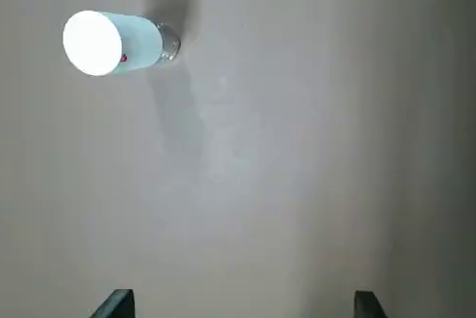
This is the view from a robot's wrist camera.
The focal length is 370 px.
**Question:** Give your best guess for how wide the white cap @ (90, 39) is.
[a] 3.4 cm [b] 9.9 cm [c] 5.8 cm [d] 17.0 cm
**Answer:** [c]

